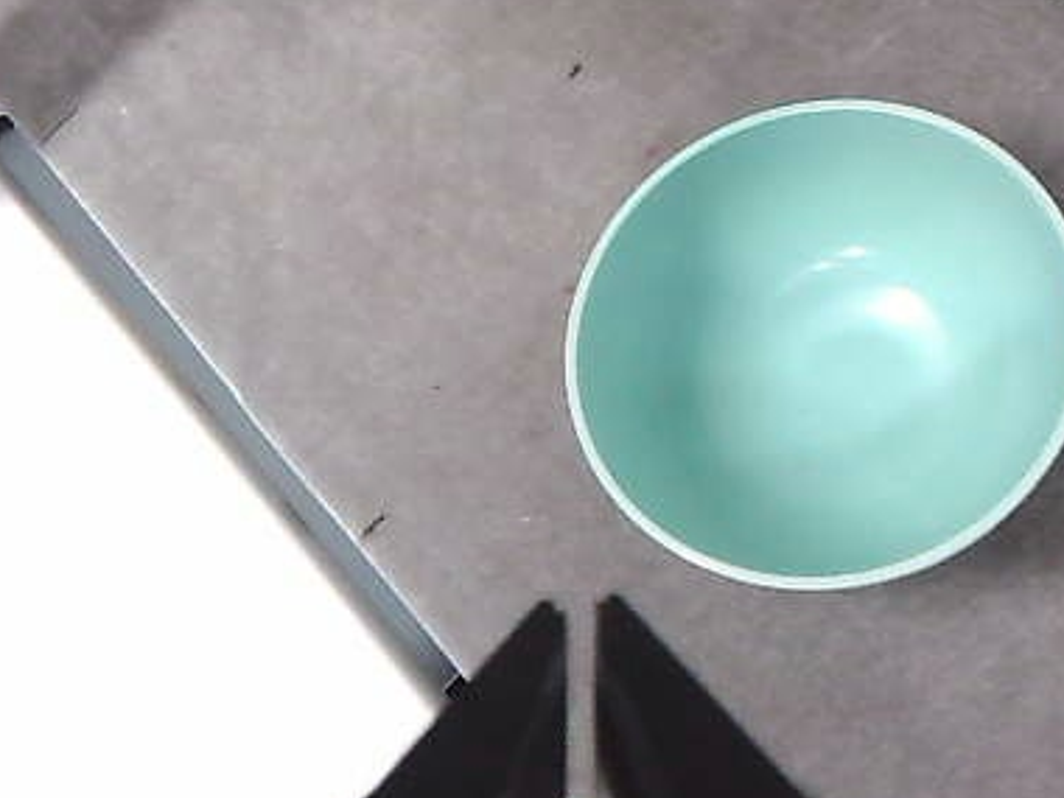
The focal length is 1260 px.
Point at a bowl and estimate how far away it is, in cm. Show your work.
Pixel: (827, 343)
Opposite edges: (830, 102), (830, 586)
Span in the image = 586 - 102 = 484 px
Actual span ~ 12.1 cm
Depth = focal length * actual span / span in the image = 1260 * 12.1 / 484 = 31.5 cm
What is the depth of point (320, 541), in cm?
37.8
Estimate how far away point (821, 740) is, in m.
0.309
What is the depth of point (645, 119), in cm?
39.2
